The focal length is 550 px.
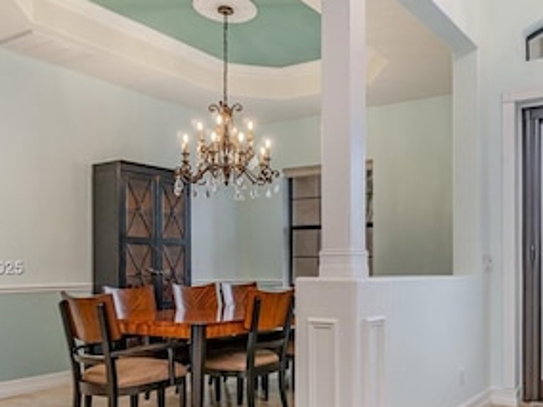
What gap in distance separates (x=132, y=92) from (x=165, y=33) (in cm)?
92

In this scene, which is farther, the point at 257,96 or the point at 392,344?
the point at 257,96

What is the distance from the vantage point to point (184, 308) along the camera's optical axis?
15.6 feet

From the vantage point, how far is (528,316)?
3882 mm

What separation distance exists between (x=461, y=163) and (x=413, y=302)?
147cm

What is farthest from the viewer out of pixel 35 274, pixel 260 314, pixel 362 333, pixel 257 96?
pixel 257 96

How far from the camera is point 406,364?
2.85m

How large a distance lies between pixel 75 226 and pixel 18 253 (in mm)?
572

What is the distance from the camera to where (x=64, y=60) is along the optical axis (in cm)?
564

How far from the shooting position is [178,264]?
6213mm

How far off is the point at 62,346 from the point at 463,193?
4.00 meters

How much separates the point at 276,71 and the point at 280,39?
0.94 meters

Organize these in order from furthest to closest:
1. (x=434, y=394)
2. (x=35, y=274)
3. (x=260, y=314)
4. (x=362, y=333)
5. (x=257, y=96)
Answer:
(x=257, y=96) > (x=35, y=274) > (x=260, y=314) > (x=434, y=394) > (x=362, y=333)

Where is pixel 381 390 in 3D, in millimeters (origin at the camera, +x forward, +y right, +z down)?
(2569, 543, 929)

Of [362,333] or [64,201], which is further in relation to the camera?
[64,201]

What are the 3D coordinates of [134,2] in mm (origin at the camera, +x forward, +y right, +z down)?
(5109, -1051, -1623)

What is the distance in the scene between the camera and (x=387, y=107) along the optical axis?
631cm

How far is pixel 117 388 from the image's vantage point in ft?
11.0

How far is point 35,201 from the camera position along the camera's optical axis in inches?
219

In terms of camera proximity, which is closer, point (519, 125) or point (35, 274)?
point (519, 125)

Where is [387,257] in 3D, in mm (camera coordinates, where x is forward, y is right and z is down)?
(6176, 1354, 623)

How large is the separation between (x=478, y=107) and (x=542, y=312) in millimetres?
1656

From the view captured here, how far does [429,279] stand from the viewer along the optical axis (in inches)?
123
